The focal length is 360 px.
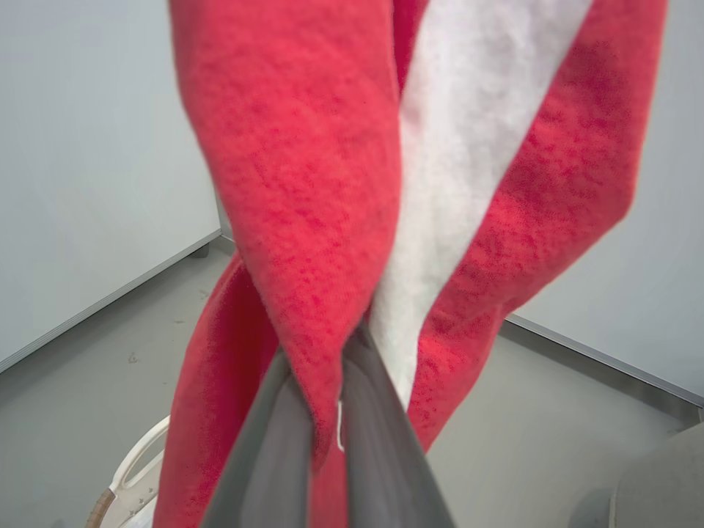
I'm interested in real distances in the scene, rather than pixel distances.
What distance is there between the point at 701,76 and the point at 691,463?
402mm

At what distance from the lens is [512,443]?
22.43 inches

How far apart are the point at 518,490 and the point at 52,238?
0.74 meters

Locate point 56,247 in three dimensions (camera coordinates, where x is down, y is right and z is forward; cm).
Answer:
(-2.3, -41.9, 46.5)

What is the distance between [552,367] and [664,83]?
0.48 meters

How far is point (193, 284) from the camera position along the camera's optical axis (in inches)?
28.97

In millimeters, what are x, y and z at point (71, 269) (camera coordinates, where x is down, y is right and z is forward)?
(9, -422, 497)

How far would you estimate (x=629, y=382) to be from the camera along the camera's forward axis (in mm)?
690

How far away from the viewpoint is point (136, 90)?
48.0cm

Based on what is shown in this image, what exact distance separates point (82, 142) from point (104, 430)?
0.41 metres

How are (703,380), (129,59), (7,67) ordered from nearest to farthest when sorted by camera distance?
(7,67) < (129,59) < (703,380)

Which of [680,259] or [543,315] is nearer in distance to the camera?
[680,259]

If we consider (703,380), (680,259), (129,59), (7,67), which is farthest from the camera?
(703,380)

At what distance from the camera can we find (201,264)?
0.79 m

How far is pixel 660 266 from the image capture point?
52.9 cm

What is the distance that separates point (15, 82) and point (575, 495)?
0.88 meters

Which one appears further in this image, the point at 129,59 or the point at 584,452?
the point at 584,452

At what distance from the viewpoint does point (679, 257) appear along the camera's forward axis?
51.3 centimetres

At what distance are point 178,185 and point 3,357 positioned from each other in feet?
1.21

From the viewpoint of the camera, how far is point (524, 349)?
28.42 inches

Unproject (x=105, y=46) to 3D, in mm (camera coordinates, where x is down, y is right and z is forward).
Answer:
(-280, -314, 420)

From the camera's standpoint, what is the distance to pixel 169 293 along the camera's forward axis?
71.0 centimetres

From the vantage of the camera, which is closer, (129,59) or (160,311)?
(129,59)
